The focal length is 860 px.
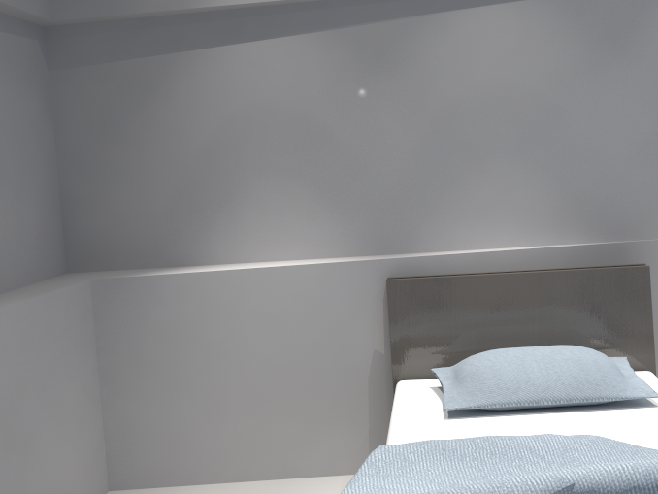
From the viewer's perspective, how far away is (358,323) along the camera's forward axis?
3.59 metres

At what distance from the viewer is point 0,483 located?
2.88 m

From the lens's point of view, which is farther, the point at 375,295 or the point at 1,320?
the point at 375,295

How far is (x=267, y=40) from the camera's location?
3.66 metres

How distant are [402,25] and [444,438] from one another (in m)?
1.76

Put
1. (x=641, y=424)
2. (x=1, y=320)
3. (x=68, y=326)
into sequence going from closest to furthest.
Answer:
(x=641, y=424)
(x=1, y=320)
(x=68, y=326)

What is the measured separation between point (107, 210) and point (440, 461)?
2.09 metres

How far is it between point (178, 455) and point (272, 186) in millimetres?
1203

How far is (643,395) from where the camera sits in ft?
9.46

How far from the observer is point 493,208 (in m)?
3.62

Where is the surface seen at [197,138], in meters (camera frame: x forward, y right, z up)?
(3.74, -0.57, 0.47)

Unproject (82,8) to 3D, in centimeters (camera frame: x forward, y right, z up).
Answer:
(364, -105, 102)

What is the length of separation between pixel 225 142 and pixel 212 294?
67cm

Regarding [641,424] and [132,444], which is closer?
[641,424]

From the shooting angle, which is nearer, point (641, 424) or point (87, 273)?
point (641, 424)

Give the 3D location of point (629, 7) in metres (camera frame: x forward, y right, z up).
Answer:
(3.47, 1.22, 0.98)

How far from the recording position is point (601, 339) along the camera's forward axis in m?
3.39

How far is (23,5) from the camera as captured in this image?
3.40 m

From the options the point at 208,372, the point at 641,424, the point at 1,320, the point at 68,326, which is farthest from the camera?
the point at 208,372

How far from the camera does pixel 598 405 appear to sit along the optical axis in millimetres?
2945

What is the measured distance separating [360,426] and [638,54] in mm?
1913

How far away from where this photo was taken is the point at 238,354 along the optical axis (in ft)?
11.8

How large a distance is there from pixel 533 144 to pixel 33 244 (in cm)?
212
